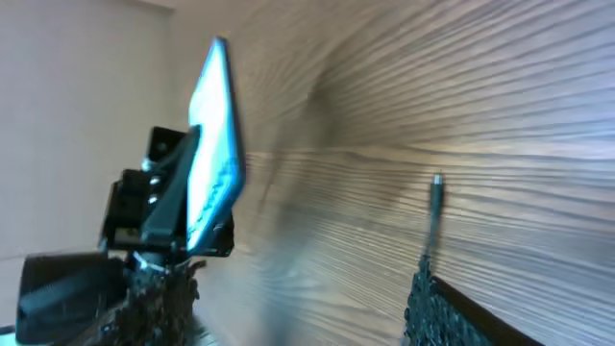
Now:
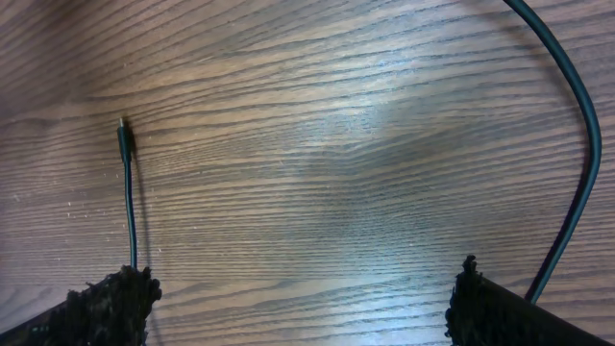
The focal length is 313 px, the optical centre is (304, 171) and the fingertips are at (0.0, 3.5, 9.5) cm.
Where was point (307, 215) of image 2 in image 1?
out of view
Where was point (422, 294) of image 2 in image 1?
out of view
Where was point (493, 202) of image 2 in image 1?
out of view
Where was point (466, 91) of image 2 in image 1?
out of view
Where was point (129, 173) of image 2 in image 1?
[434, 228]
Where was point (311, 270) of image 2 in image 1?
out of view
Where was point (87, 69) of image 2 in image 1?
[413, 121]
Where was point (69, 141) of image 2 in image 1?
[377, 179]
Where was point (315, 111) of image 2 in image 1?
out of view
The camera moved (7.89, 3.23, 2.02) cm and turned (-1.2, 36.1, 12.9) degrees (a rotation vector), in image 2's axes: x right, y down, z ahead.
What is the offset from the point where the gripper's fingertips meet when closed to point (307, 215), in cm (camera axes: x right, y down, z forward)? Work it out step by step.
In image 1: out of view, so can't triangulate
Depth by eye ≈ 21.3 cm
Right of the camera = (x - centre x) · depth / focal length = (307 - 304) · 21.3 / 313 = 0.2 cm
Down from the camera = (y - centre y) · depth / focal length = (215 - 171) · 21.3 / 313 = 3.0 cm
Offset = (right, down, depth) - fingertips = (0.2, 3.0, 21.3) - (0.0, 3.5, 9.5) = (0.2, -0.5, 11.8) cm
Between the fingers? no
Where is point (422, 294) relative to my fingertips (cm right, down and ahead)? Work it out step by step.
In image 1: out of view, so can't triangulate
Depth by eye ≈ 20.1 cm
Right of the camera = (x - centre x) · depth / focal length = (422 - 304) · 20.1 / 313 = 7.6 cm
Down from the camera = (y - centre y) · depth / focal length = (294 - 171) · 20.1 / 313 = 7.9 cm
Offset = (right, down, depth) - fingertips = (7.6, 7.9, 20.1) - (0.0, 3.5, 9.5) = (7.6, 4.4, 10.6) cm
Between the fingers? no
